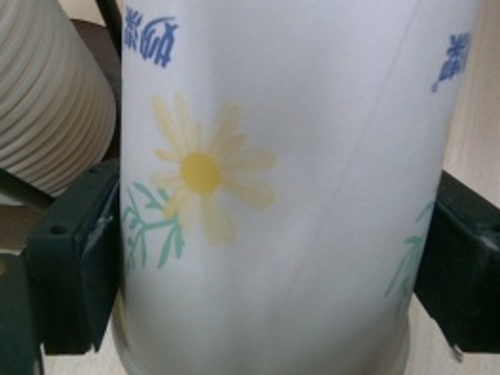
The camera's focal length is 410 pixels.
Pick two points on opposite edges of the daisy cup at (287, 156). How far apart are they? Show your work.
True size ~ 4.5 cm
Opposite edges: (123, 152), (442, 161)
Size in the image = sqrt((442 - 123)**2 + (161 - 152)**2) = 319 px
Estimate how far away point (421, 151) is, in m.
0.052
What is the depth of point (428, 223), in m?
0.064
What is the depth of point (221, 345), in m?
0.057
